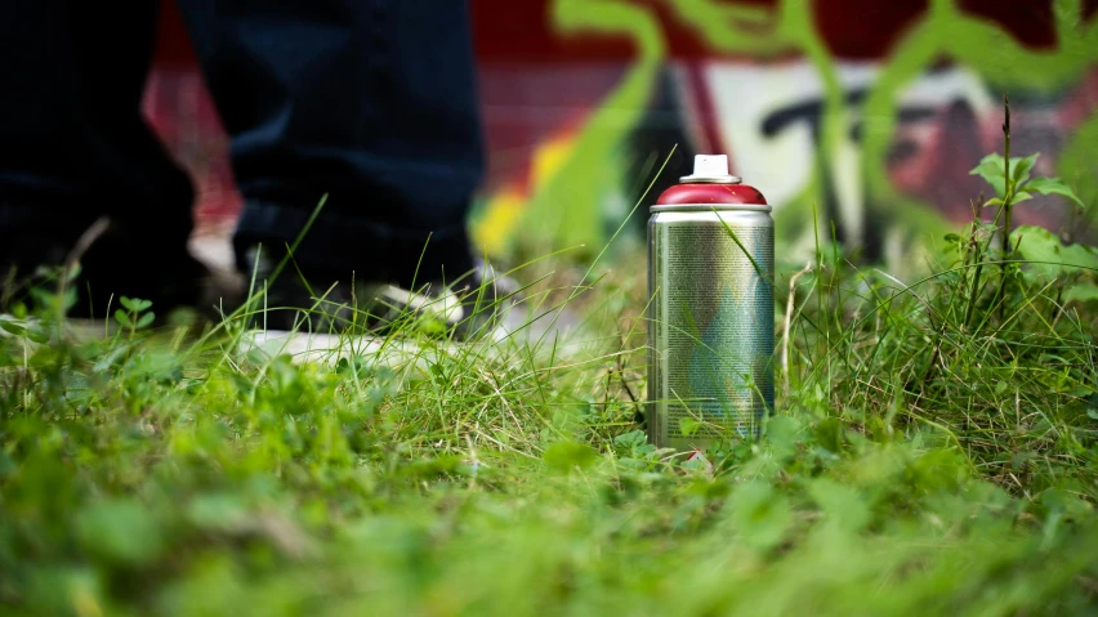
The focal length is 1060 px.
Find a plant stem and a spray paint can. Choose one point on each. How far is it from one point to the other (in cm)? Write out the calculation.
Plant stem: pixel (1007, 208), depth ≈ 62.0 cm
Spray paint can: pixel (709, 309), depth ≈ 56.9 cm
Offset across the image ≈ 19.2 cm
Depth offset = 62.0 - 56.9 = 5.1 cm
Straight-line distance = sqrt(offset across the image^2 + depth offset^2) = sqrt(19.2^2 + 5.1^2) = 19.9 cm
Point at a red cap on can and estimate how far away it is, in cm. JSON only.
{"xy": [710, 186], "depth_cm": 57.6}
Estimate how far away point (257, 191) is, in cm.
76.6
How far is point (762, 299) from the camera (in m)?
0.573
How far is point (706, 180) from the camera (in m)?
0.583
